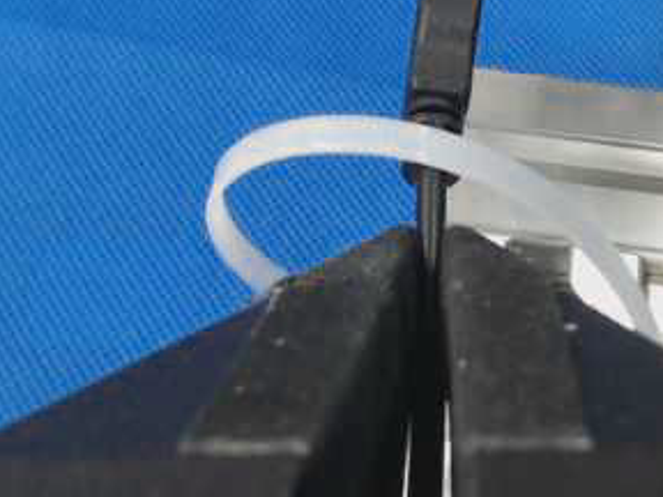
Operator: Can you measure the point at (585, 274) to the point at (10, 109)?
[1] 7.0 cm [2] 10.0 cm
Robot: 2
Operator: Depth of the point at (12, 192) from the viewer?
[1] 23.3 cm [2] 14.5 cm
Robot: 1
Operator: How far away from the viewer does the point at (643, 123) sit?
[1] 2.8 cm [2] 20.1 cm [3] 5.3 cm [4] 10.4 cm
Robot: 2
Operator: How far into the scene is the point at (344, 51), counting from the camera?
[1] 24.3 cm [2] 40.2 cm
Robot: 1
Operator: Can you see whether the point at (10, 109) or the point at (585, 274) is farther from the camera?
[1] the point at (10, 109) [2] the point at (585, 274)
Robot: 1
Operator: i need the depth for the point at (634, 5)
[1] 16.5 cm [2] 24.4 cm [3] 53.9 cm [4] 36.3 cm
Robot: 2
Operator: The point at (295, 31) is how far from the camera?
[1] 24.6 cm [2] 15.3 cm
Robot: 1
